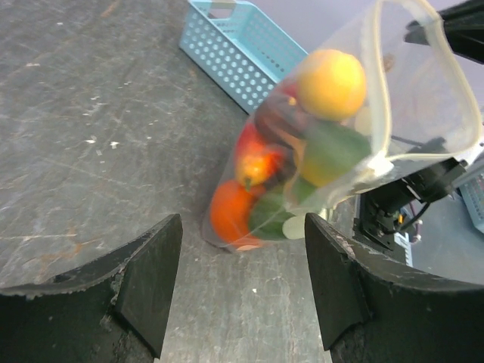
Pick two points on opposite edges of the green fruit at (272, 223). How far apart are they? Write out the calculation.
Physical size: about 4.1 cm
Edge pixels: (261, 196), (279, 240)
Apparent size = sqrt((279 - 261)^2 + (240 - 196)^2) = 48 px
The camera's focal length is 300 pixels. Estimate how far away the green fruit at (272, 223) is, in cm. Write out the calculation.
Depth = focal length * physical size / apparent size = 300 * 4.1 / 48 = 25.6 cm
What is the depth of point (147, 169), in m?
0.348
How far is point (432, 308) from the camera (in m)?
0.048
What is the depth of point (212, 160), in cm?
40.9
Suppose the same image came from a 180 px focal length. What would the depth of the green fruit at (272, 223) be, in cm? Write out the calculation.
Depth = focal length * physical size / apparent size = 180 * 4.1 / 48 = 15.4 cm
